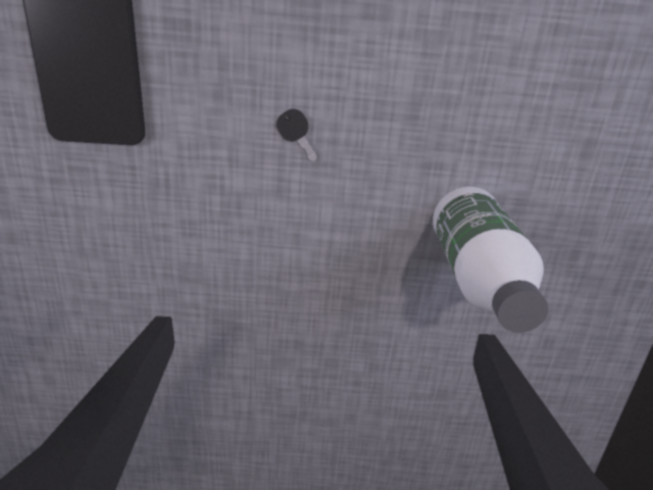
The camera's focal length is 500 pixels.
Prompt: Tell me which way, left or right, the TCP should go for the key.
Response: left

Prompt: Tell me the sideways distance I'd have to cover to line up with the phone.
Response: 18.5 centimetres to the left

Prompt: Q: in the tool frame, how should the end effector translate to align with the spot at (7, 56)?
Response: 24.8 centimetres to the left and 4.0 centimetres up

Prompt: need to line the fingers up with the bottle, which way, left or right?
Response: right

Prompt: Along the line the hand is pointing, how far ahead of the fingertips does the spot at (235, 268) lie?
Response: 27.6 centimetres

